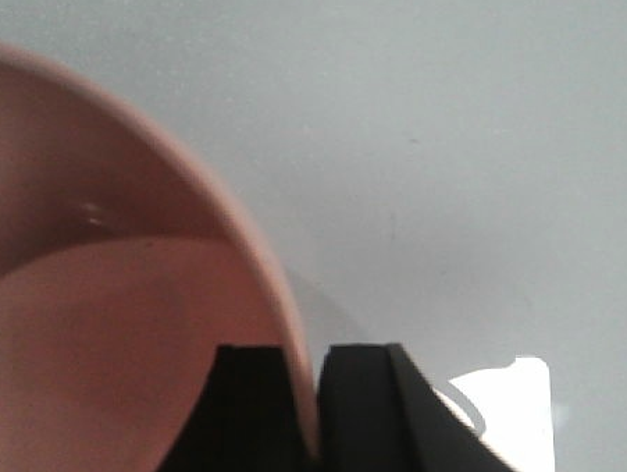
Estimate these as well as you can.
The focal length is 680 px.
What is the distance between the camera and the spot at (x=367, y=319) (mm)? roughly 190 mm
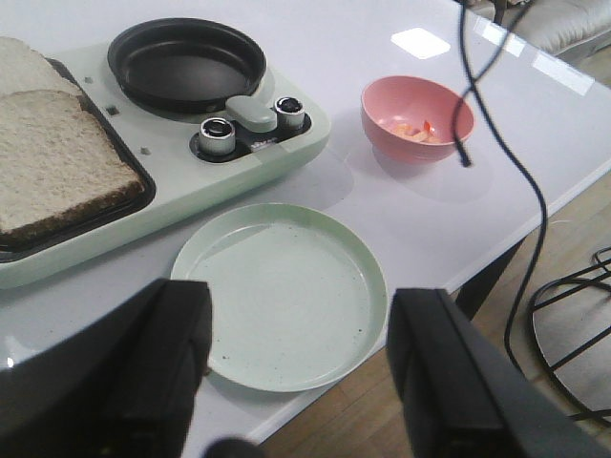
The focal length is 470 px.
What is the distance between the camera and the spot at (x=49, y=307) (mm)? roughly 381 mm
